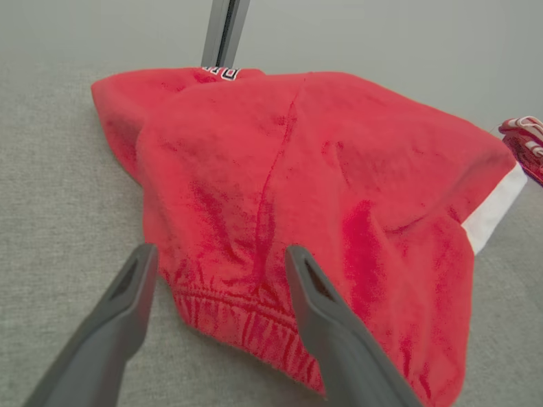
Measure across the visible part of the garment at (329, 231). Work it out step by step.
Physical size ≈ 20.1 cm
Edges: (124, 167), (472, 276)
Apparent size = √((472 - 124)² + (276 - 167)²) = 365 px
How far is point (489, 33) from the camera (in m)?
0.72
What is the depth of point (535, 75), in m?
0.84
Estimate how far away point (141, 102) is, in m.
0.21
